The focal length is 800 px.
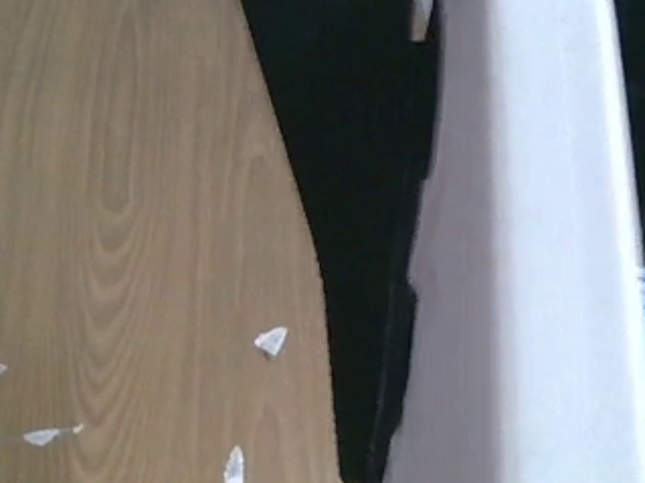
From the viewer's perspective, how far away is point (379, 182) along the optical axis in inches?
3.27

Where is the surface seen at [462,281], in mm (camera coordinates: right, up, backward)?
(11, -3, -61)

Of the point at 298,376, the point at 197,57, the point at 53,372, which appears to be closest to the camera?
the point at 53,372

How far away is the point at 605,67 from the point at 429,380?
3.1 cm

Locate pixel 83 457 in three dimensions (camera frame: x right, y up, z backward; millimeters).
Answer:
(-97, -89, -330)

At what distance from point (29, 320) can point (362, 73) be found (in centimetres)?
31.7

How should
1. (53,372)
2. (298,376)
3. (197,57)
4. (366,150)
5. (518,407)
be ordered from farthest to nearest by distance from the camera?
(197,57), (298,376), (53,372), (366,150), (518,407)

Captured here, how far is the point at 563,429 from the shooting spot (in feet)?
0.162

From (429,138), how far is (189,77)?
1.362 feet

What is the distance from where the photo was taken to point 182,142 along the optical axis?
44.6 cm

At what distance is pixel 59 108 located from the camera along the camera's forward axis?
439 mm

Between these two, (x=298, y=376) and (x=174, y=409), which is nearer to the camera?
(x=174, y=409)

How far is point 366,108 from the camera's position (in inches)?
3.13

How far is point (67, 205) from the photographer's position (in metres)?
0.402

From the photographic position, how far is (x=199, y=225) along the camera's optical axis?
415 millimetres

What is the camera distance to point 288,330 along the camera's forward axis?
1.282 feet

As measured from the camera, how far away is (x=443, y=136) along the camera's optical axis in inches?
2.87

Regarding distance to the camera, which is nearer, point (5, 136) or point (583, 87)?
point (583, 87)

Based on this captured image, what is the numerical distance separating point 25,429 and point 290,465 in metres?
0.111

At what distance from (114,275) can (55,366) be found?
54 mm

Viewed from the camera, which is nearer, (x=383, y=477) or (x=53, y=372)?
(x=383, y=477)

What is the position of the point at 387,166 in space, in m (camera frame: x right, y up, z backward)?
(0.007, 0.008, -0.082)

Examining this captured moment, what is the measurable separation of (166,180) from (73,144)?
0.050 meters
